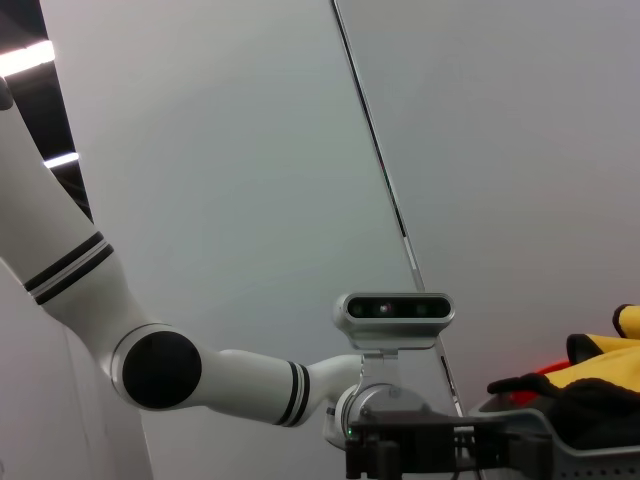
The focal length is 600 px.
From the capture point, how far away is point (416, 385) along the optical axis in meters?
0.649

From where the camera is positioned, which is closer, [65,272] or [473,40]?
[65,272]

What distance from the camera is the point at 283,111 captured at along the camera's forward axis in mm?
746

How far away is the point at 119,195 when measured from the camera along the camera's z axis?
78.2 cm

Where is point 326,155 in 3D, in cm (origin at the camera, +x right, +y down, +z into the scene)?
(0.0, -10.3, 72.4)

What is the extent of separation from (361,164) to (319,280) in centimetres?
14.5

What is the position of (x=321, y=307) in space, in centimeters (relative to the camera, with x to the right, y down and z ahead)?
(-0.6, 7.5, 68.9)

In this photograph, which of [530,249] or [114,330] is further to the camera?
[530,249]

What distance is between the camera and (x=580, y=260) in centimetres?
65.0

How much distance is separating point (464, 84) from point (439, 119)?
0.049 metres

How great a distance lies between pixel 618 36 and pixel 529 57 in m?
0.097

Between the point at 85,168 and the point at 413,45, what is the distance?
448 millimetres

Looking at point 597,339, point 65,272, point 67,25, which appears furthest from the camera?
point 67,25

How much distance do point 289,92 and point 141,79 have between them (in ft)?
0.674

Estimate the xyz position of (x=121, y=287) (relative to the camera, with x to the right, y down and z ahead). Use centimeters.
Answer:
(-14.5, 3.3, 42.9)

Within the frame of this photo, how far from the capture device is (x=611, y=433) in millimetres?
469

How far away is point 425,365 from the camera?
651 mm

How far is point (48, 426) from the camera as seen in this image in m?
1.143

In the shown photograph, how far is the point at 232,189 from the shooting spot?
2.449 feet

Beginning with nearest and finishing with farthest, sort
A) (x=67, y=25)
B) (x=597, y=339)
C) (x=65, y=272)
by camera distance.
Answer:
(x=65, y=272)
(x=597, y=339)
(x=67, y=25)

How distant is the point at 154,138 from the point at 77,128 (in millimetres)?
121

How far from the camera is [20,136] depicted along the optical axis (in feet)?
1.397

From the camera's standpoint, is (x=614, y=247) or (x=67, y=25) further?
(x=67, y=25)
